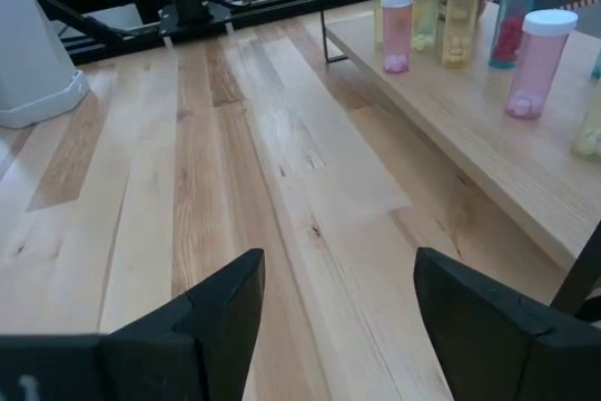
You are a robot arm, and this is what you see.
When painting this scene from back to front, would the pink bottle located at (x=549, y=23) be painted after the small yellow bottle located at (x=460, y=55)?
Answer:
Yes
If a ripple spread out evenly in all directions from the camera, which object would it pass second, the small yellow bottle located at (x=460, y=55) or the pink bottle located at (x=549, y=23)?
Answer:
The small yellow bottle
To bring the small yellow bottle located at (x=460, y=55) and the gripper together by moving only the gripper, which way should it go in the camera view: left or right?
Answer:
Right
